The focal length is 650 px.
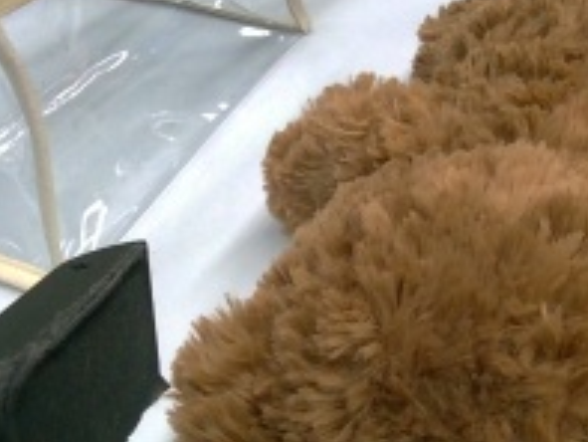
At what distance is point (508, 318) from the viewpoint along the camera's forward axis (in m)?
0.117

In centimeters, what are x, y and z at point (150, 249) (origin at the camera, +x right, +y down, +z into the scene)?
(-6.5, 1.3, 30.9)

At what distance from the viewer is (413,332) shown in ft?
0.410

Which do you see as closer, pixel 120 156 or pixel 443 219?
pixel 443 219

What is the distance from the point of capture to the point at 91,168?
35.0 cm

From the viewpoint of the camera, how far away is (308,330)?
14.1 cm

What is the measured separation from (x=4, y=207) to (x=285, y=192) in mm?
158

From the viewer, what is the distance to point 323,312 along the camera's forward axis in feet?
0.458

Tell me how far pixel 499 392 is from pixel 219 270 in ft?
0.652

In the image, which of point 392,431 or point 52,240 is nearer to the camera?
point 392,431

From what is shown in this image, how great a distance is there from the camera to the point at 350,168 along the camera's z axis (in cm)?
21.1

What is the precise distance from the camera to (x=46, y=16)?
46.0 cm

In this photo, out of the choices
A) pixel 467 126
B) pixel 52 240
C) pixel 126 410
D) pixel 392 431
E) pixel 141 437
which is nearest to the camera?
pixel 126 410

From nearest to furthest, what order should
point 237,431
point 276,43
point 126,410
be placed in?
point 126,410 → point 237,431 → point 276,43

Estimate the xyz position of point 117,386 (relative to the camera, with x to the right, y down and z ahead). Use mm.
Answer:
(-23, 22, 87)

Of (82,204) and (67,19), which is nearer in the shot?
(82,204)

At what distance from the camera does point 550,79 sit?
0.578 feet

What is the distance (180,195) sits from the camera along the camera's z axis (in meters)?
0.333

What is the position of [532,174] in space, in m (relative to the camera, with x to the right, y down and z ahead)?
(0.050, -0.010, 0.132)

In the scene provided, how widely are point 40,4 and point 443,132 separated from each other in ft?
1.256

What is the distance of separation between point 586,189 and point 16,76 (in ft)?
0.629

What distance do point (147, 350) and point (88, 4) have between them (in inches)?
16.86
